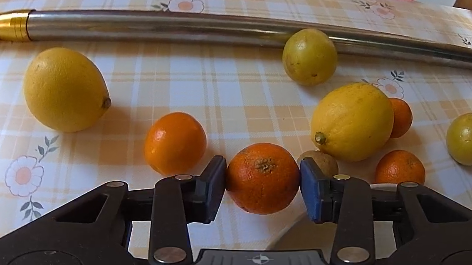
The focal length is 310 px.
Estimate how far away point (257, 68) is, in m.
0.274
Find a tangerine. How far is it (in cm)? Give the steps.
Pixel: (175, 141)
Endpoints: (151, 167), (197, 121)
Span in pixels = √((197 − 151)² + (167 − 121)²) = 65 px
True span ≈ 3.9 cm
Distance from the camera = focal length × true span ÷ span in pixels = 310 × 3.9 ÷ 65 = 18.6 cm
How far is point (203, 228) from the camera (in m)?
0.170
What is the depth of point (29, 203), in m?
0.148
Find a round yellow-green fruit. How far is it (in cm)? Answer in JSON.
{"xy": [469, 132], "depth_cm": 22.5}
